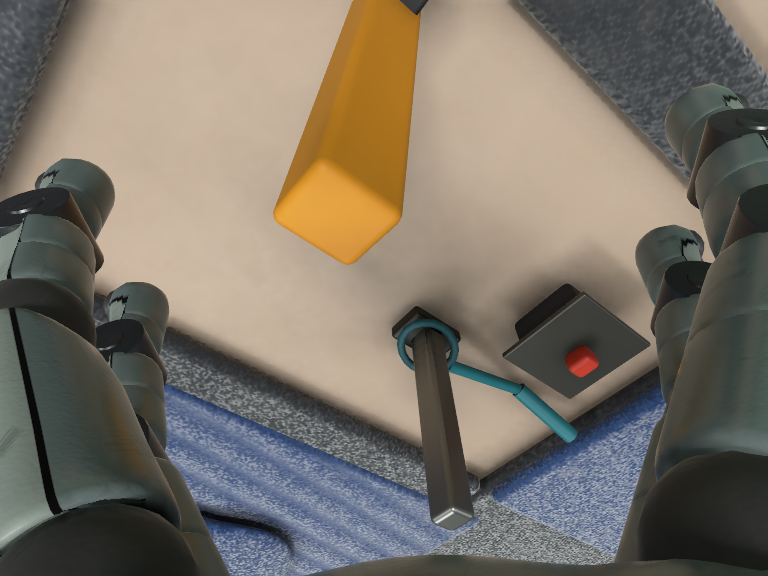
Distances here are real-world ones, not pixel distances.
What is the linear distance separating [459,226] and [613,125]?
0.14m

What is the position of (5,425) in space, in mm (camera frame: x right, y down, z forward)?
(-40, 14, 54)

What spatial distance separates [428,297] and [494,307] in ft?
0.22

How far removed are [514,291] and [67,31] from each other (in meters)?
0.41

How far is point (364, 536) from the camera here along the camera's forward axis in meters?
0.71

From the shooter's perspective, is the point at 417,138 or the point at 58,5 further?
the point at 417,138

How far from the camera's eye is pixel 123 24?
344 millimetres

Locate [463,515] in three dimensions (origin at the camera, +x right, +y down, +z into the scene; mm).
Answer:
(55, 157, 357)

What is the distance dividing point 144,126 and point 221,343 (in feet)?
0.73

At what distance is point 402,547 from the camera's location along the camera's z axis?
732 millimetres

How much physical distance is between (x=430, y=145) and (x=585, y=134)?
0.12 meters

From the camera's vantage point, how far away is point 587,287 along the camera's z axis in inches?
19.44

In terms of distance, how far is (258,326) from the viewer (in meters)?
0.51

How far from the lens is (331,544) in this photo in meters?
0.72

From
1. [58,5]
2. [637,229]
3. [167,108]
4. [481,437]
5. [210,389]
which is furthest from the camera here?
[481,437]

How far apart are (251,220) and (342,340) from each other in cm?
15.7

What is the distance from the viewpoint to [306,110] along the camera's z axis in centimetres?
38.3

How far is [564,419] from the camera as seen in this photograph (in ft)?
1.88

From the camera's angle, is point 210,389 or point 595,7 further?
point 210,389

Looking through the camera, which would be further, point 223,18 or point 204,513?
point 204,513

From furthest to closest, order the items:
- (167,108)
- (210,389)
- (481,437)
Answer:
1. (481,437)
2. (210,389)
3. (167,108)

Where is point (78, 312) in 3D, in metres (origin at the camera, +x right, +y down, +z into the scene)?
(-0.048, 0.004, 0.081)

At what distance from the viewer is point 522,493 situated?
0.63 meters
